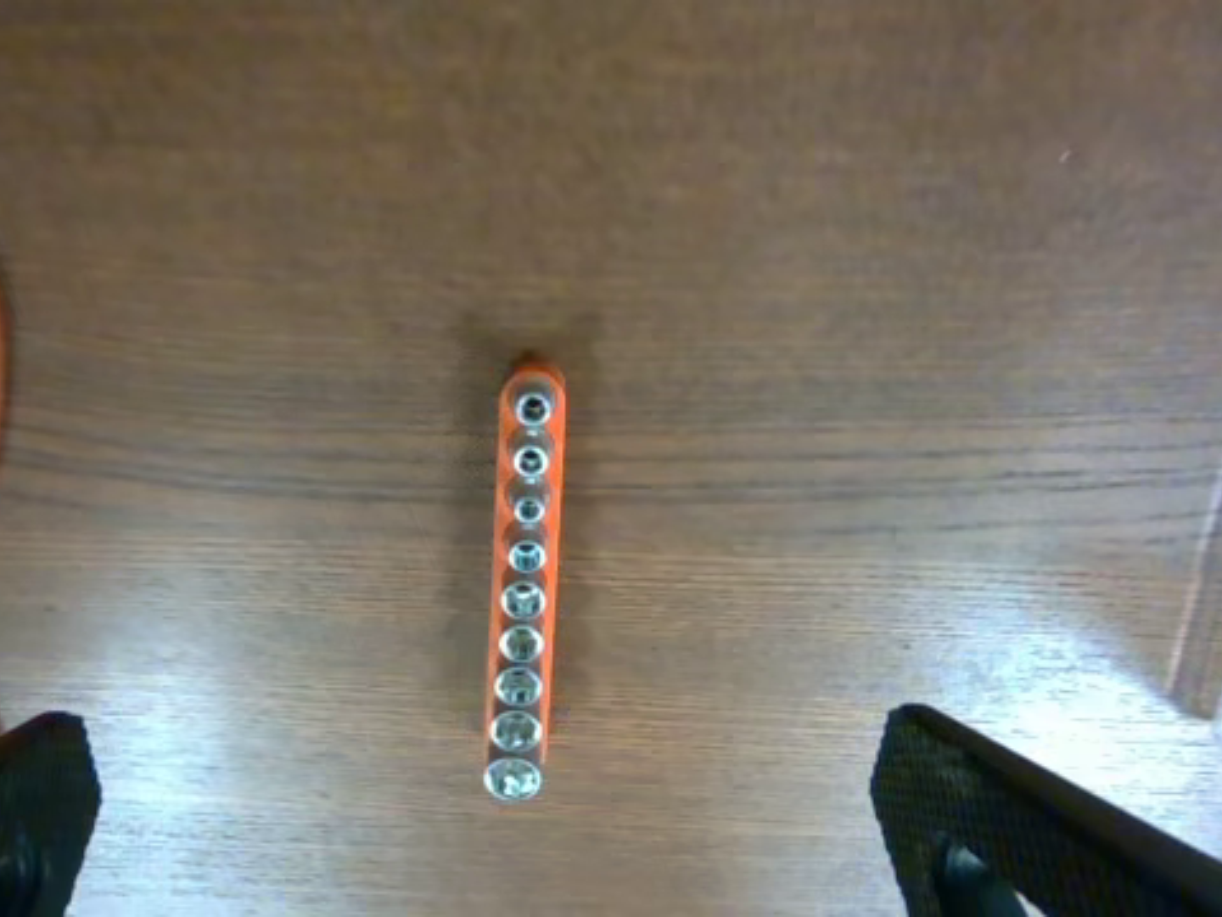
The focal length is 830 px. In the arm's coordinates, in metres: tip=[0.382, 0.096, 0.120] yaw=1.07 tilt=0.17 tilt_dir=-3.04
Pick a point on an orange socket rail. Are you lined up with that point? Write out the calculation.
Orange socket rail: at (530, 441)
Going straight down, the gripper lands at: (531, 460)
Offset right in the image ≈ -0.001 m
Offset up in the image ≈ 0.003 m
Image right, in the arm's axes = (cos(yaw), sin(yaw)) = (cos(1.07), sin(1.07)) = (0.480, 0.877)
Image up, in the arm's axes = (-sin(yaw), cos(yaw)) = (-0.877, 0.480)
Move = offset right · image right + offset up · image up = -0.001 · (0.480, 0.877) + 0.003 · (-0.877, 0.480) = (-0.003, 0.001) m
Goal = tip + move = (0.382, 0.096) + (-0.003, 0.001) = (0.379, 0.097) m
Distance to move = √((-0.003)² + 0.001²) = 0.003 m
Lined up (within 0.02 m)? 0.003 < 0.02, so yes
